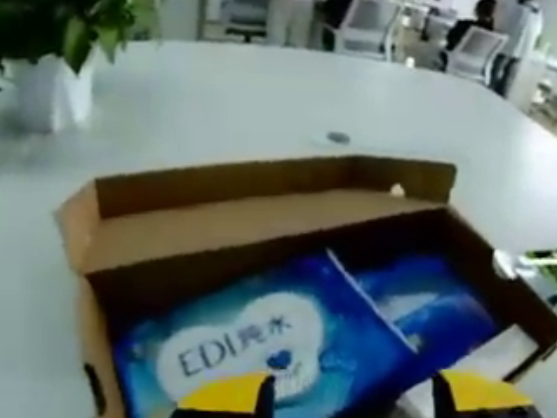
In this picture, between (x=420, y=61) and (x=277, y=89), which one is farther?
(x=420, y=61)

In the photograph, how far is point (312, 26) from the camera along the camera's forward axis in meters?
2.720

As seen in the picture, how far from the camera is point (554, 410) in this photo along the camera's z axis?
21.9 centimetres

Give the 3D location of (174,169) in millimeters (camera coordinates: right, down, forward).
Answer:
(-104, -38, 356)

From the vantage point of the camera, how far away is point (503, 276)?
9.53 inches

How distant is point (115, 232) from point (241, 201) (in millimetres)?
136

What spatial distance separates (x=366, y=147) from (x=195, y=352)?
1.434 feet

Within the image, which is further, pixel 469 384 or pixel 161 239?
pixel 161 239

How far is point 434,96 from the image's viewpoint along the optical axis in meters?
0.848

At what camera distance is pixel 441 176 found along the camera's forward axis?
0.313 meters

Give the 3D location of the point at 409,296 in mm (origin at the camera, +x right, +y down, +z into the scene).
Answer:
(94, 65, 252)

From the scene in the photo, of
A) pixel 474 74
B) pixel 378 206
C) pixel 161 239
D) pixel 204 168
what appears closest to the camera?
pixel 161 239

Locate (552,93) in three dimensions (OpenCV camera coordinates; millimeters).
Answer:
(3266, -1478, 3435)

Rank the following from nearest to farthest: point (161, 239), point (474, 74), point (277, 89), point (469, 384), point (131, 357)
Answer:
point (469, 384) → point (131, 357) → point (161, 239) → point (277, 89) → point (474, 74)

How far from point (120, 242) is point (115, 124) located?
1.179ft

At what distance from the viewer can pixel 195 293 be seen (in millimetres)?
243

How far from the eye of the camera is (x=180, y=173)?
0.357 m

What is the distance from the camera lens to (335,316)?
0.228 metres

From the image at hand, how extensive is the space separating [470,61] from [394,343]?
3.389m

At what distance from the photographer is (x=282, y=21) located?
266.9 cm

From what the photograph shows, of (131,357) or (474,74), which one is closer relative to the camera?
(131,357)

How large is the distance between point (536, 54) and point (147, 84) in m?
4.278

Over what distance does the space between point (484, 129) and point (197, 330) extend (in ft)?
2.497
